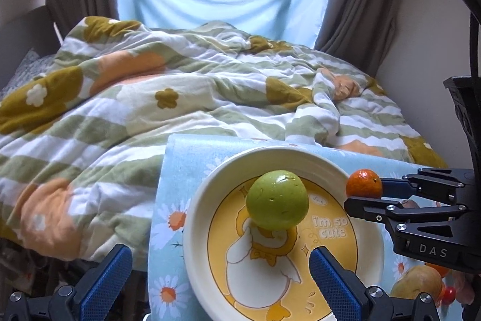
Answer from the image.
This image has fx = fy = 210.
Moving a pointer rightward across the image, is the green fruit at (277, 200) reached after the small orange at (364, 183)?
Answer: no
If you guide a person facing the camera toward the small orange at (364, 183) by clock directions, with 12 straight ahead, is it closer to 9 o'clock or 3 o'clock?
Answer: 9 o'clock
